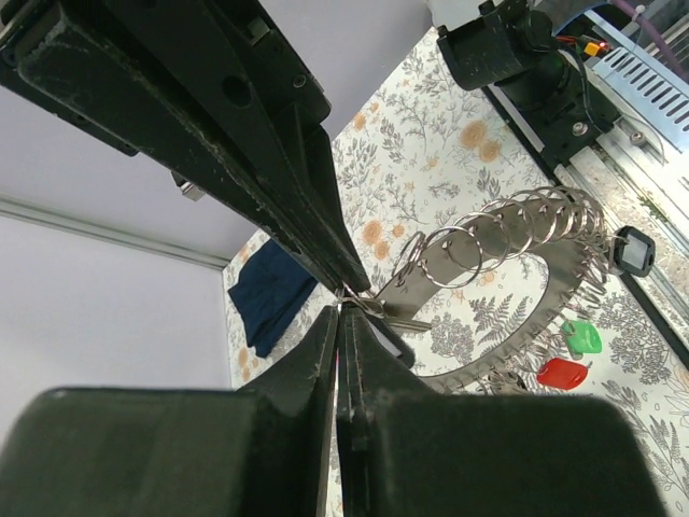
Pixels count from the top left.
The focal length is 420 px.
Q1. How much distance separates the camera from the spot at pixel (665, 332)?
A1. approx. 0.343 metres

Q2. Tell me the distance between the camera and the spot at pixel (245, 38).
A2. approx. 0.139 metres

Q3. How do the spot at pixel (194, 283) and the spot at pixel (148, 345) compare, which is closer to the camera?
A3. the spot at pixel (148, 345)

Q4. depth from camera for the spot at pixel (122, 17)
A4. approx. 0.107 metres

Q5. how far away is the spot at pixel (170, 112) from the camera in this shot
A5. approx. 0.124 metres

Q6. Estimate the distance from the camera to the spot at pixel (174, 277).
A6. approx. 0.963 metres

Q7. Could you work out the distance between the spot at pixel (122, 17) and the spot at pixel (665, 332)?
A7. approx. 0.417 metres

